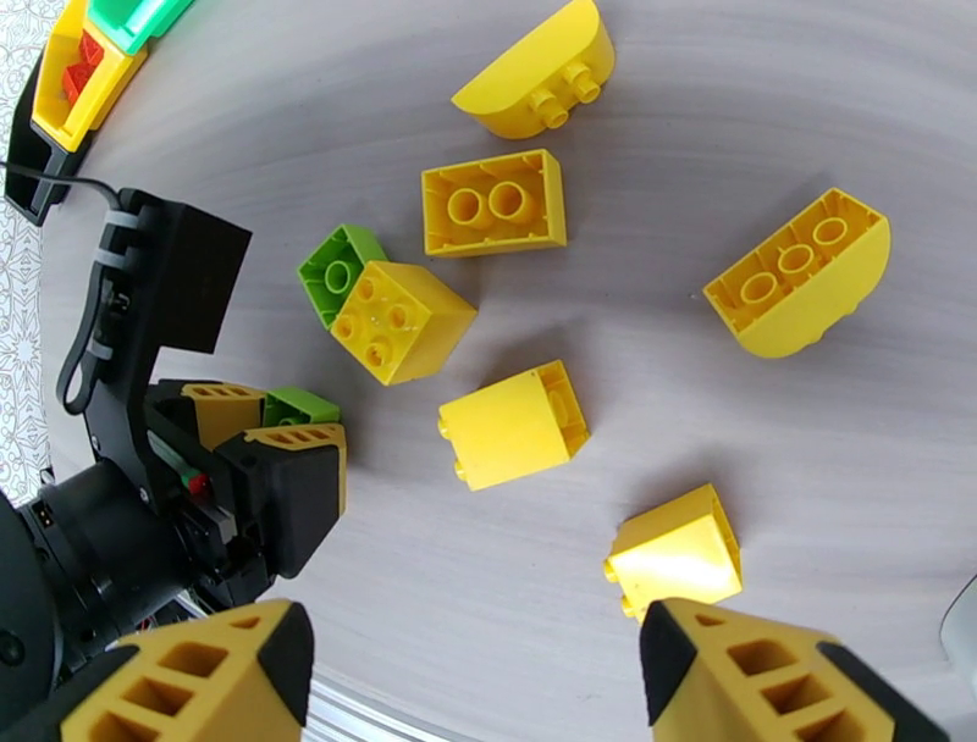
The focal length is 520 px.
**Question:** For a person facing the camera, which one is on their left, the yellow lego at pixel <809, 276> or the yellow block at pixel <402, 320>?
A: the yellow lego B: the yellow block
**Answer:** A

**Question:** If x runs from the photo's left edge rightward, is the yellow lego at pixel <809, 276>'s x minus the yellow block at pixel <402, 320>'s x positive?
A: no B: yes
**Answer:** B

